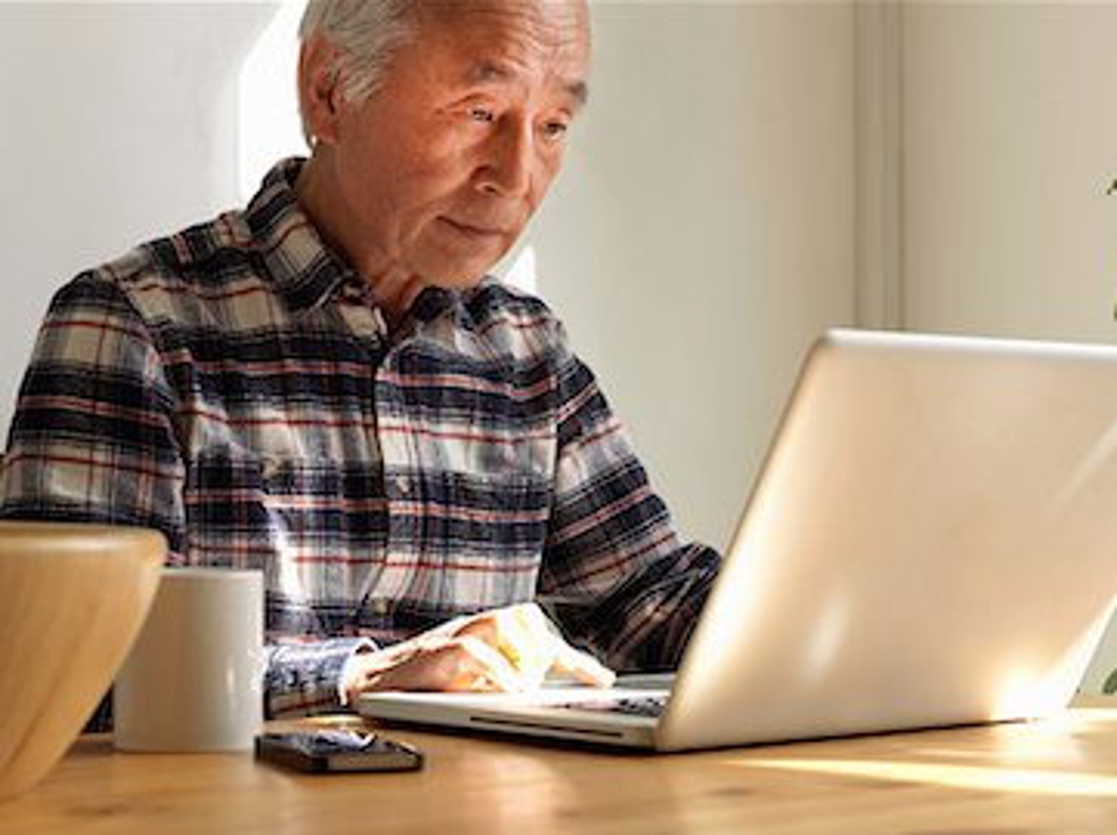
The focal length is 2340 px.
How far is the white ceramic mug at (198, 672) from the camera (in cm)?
143.6
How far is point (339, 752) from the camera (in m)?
1.342
